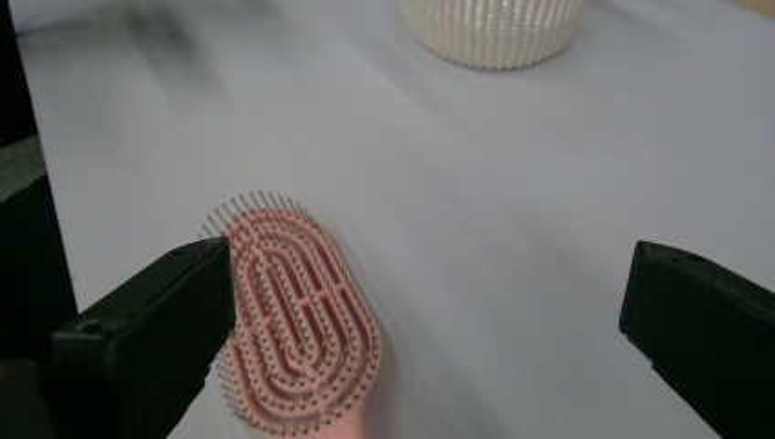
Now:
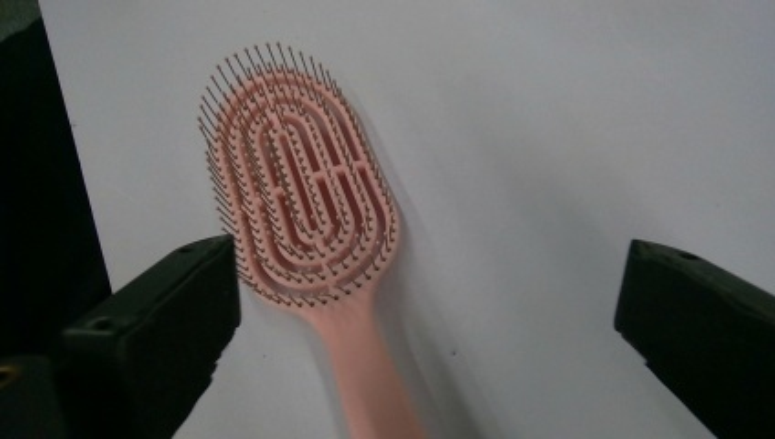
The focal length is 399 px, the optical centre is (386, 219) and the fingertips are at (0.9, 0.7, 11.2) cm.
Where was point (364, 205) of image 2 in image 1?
[347, 326]
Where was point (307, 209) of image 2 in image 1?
[295, 336]
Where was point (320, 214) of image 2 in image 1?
[307, 340]
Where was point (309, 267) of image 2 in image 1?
[300, 395]
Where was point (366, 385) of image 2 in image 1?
out of view
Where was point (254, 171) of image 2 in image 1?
[244, 304]
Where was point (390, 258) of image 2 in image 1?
[375, 375]
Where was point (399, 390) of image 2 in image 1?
out of view
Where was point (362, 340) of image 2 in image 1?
out of view
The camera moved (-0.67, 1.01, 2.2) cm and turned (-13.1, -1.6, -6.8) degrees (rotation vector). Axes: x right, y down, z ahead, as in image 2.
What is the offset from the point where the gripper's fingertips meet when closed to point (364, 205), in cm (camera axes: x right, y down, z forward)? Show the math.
In image 1: (347, 326)
Lens distortion: small
With the camera's turn undone = (347, 326) rotated by (13.1, 1.6, 6.8) degrees = (353, 228)
Parallax in y = 228 − 205 = 23 px
Pixels from centre = 228 − 219 = 9 px
Depth = (focal length × move down − pixels from centre × move ahead) / parallax = (399 × 1.01 − 9 × 2.2) / 23 = (402.99 − 19.8) / 23 = 383.19 / 23 = 16.7 cm
Right of the camera = (x − centre x) × depth / focal length = (364 − 386) × 16.7 / 399 = -0.9 cm
Down from the camera = (y − centre y) × depth / focal length = (205 − 219) × 16.7 / 399 = -0.6 cm
From the fingertips = (right, down, depth) − fingertips = (-0.9, -0.6, 16.7) − (0.9, 0.7, 11.2) = (-1.8, -1.3, 5.5) cm
Between the fingers? no
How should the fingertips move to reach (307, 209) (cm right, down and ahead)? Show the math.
In image 1: (295, 336)
Lens distortion: small
With the camera's turn undone = (295, 336) rotated by (13.1, 1.6, 6.8) degrees = (302, 231)
Parallax in y = 231 − 209 = 22 px
Pixels from centre = 231 − 219 = 12 px
Depth = (focal length × move down − pixels from centre × move ahead) / parallax = (399 × 1.01 − 12 × 2.2) / 22 = (402.99 − 26.4) / 22 = 376.59 / 22 = 17.1 cm
Right of the camera = (x − centre x) × depth / focal length = (307 − 386) × 17.1 / 399 = -3.4 cm
Down from the camera = (y − centre y) × depth / focal length = (209 − 219) × 17.1 / 399 = -0.4 cm
From the fingertips = (right, down, depth) − fingertips = (-3.4, -0.4, 17.1) − (0.9, 0.7, 11.2) = (-4.3, -1.1, 5.9) cm
Between the fingers? no
